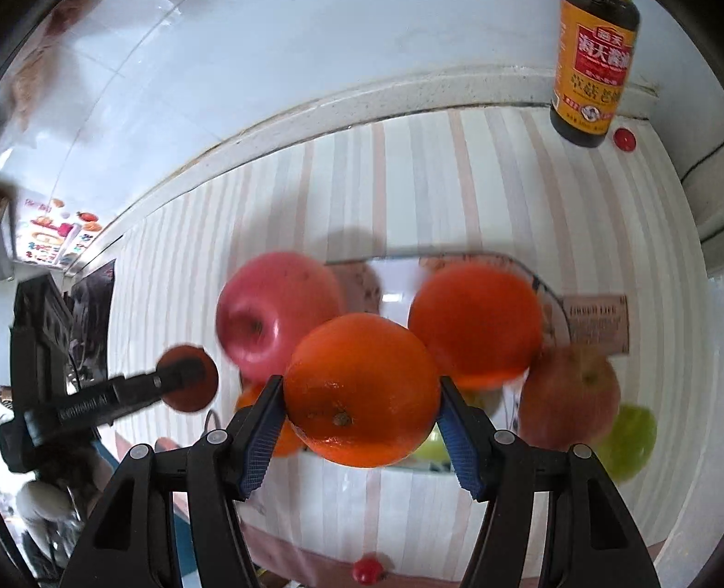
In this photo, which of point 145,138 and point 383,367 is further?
point 145,138

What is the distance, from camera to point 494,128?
0.734 ft

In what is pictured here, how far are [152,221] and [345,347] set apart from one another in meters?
0.541

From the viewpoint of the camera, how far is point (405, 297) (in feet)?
0.722

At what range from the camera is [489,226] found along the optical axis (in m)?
0.214

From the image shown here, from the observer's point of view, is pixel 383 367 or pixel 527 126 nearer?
pixel 383 367

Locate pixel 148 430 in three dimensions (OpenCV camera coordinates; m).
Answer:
(-0.367, 0.230, 0.344)

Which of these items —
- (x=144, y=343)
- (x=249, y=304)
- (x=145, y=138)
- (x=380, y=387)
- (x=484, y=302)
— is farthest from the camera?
(x=144, y=343)

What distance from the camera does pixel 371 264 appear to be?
218 millimetres

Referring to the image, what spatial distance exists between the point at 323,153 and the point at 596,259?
0.957 feet

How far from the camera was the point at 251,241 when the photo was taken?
305 millimetres

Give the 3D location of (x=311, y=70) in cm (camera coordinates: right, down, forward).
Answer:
(-4.9, -22.0, 21.3)

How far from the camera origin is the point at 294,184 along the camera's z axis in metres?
0.297

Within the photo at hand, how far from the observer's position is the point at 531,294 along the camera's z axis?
0.134 metres

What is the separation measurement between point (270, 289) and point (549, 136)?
0.937 feet

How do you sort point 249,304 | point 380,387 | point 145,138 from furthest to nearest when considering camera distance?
1. point 145,138
2. point 249,304
3. point 380,387

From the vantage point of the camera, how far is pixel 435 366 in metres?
0.102

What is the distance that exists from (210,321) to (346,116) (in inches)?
11.22

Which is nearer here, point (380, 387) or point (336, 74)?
point (380, 387)

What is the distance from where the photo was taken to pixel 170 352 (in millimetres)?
183

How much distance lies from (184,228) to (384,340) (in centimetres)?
41.0

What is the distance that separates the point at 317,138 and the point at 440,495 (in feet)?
1.270

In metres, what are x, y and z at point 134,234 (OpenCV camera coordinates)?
(-0.482, -0.133, 0.455)
